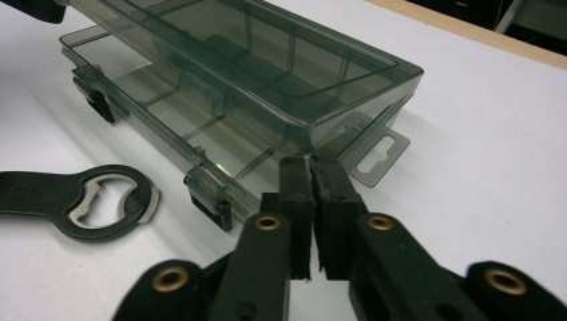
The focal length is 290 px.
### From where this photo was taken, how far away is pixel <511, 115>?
About 225 mm.

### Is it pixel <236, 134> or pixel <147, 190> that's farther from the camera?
Pixel <236, 134>.

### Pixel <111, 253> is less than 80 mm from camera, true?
No.

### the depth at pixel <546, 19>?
About 1189 mm.

